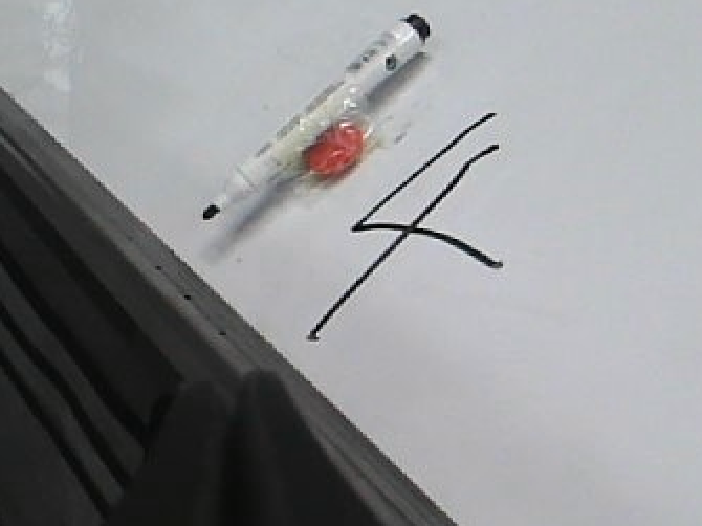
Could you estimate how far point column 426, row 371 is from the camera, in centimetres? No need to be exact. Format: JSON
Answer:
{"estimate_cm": 37}
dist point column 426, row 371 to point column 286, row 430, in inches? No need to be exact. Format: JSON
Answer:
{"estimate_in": 11}
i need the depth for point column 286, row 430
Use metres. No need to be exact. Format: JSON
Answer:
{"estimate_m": 0.10}
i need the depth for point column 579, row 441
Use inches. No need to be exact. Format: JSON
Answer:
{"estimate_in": 13}
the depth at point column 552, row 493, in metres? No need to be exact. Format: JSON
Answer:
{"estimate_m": 0.33}
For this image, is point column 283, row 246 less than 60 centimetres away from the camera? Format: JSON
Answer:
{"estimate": true}
